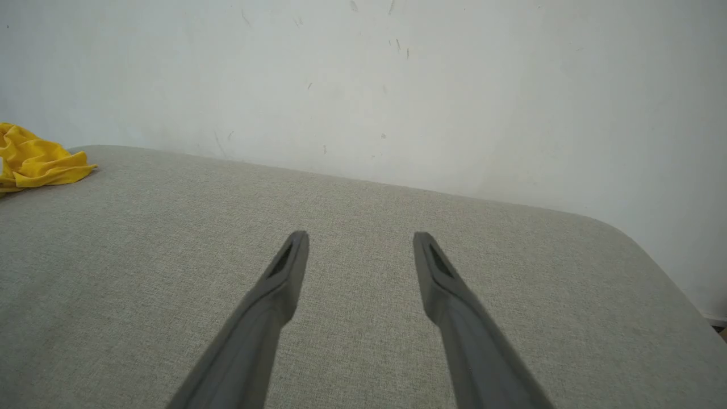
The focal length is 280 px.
Q1. How far away from the viewer does the spot at pixel (402,182) sit? Use centimeters. Number only.
A1. 61.4

Q2. In this picture, how far from the camera is the spot at pixel (154,378)? Use centimeters. Number only.
A2. 20.3

Q3. How much larger is the depth of the spot at pixel (228,82) than that of the spot at pixel (548,213)? Use centimeters. Number only.
A3. 12.6

Q4. How much more depth does the spot at pixel (664,197) have than the spot at pixel (467,322)? Use centimeters. Number only.
A4. 44.4

Q5. Based on this photo, what's the distance between the spot at pixel (228,82) and the spot at pixel (548,213)? Use centimeters. Number only.
A5. 64.6

